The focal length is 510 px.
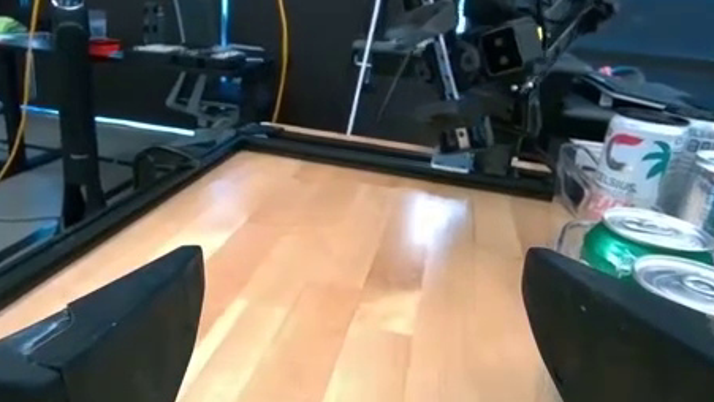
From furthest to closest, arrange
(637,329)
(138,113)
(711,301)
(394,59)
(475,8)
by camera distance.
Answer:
1. (138,113)
2. (394,59)
3. (475,8)
4. (711,301)
5. (637,329)

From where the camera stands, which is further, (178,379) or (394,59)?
(394,59)

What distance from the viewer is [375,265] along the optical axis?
48.0cm

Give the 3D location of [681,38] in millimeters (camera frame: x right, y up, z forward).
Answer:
(1627, 823, 2709)

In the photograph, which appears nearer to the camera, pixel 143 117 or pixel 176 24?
pixel 176 24

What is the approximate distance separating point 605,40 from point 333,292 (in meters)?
2.825

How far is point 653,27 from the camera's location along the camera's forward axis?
8.898 feet

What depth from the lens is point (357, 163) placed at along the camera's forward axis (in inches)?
29.04

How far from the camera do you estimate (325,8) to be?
251.5 cm

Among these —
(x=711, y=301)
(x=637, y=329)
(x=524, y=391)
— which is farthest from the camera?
(x=524, y=391)

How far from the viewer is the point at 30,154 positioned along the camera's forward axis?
2.749 meters

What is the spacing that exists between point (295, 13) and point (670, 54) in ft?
6.322

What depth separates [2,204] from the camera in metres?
2.271

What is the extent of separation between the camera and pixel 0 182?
98.71 inches

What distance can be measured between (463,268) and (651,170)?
174 mm

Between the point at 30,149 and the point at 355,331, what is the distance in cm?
309.7

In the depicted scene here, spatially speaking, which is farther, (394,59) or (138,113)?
(138,113)

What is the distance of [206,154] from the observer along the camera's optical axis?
662 mm

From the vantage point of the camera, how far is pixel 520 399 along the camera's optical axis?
1.112 feet

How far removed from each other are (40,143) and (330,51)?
1.834 m

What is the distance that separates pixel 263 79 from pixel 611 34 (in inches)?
71.48

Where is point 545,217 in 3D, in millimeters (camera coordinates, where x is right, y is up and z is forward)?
(224, -19, 643)

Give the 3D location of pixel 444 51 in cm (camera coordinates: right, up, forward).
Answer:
(8.6, 15.0, 51.9)
